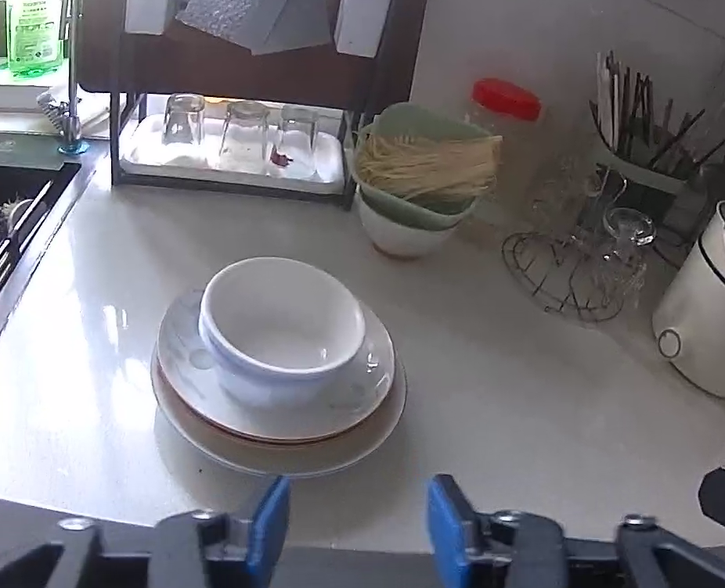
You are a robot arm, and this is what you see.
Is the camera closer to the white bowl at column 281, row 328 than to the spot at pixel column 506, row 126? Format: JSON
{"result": true}
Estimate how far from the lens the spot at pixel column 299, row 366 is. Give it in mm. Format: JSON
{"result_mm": 459}
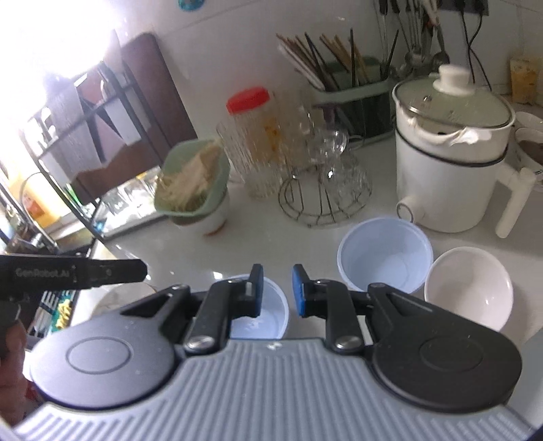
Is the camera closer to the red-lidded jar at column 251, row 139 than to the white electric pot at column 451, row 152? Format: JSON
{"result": false}
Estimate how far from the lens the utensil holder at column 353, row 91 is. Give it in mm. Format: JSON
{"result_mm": 433}
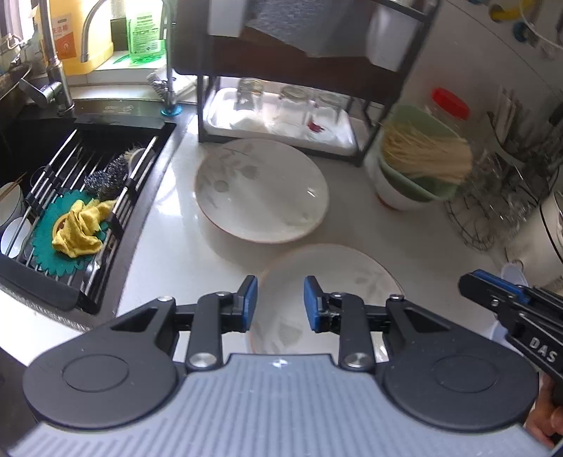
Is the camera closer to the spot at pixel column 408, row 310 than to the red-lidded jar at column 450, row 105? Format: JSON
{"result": true}
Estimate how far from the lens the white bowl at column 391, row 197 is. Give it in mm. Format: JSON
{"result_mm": 381}
